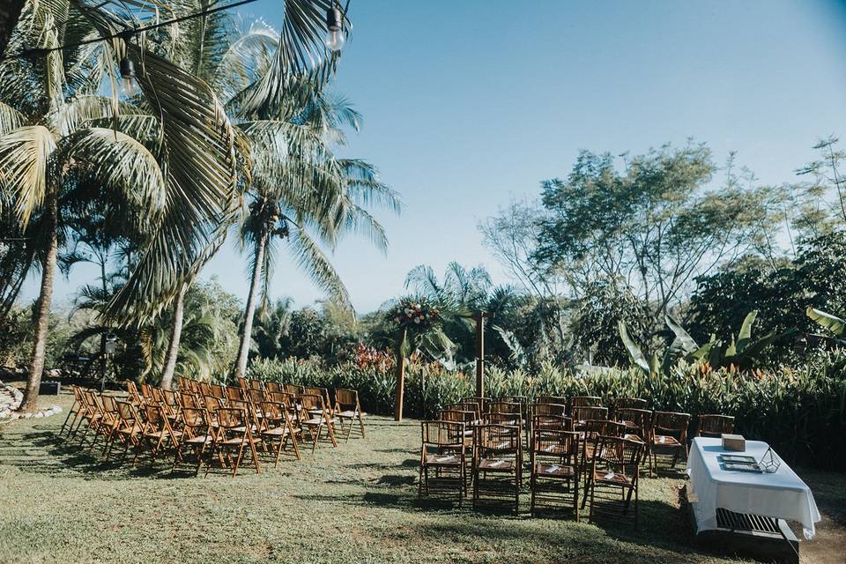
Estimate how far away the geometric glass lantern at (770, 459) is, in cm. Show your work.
Endpoints: (774, 451), (762, 472)
Real span ≈ 24.4 cm
Span in the image = √((774 - 762)² + (472 - 451)²) = 24 px
Focal length ≈ 570 px
Depth = focal length · real span / span in the image = 570 · 24.4 / 24 = 579.5 cm
